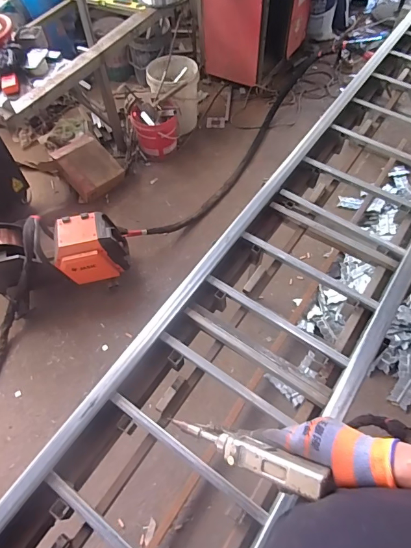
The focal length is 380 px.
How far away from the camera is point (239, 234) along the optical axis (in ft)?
3.265

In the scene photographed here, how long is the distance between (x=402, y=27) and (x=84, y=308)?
6.213 ft

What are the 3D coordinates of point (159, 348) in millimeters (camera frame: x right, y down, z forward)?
(-103, 168, 842)

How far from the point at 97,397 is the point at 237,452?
0.369 m

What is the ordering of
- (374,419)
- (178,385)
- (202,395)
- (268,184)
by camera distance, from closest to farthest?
1. (178,385)
2. (268,184)
3. (374,419)
4. (202,395)

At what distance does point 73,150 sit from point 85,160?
101mm

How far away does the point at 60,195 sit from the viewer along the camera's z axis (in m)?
2.464

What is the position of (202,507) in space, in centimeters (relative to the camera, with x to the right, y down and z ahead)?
(-1.3, 88.6, 142.6)

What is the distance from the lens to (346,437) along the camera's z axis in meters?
0.489

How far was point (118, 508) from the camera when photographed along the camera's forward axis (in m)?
1.429

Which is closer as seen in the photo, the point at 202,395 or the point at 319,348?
the point at 319,348

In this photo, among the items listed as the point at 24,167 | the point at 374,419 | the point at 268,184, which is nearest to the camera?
the point at 268,184

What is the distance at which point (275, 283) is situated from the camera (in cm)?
192.6

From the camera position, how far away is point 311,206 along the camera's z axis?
1.078m

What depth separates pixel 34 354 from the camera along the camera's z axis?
1.817m

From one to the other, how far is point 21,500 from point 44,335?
1258mm

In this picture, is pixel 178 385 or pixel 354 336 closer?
pixel 178 385

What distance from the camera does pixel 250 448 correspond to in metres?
0.500

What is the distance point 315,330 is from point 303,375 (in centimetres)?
98.5

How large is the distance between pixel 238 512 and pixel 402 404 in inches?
47.03

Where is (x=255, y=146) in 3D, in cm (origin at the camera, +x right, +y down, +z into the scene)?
(33.3, -85.0, 251.7)

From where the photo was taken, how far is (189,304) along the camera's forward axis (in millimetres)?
895

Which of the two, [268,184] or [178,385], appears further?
[268,184]
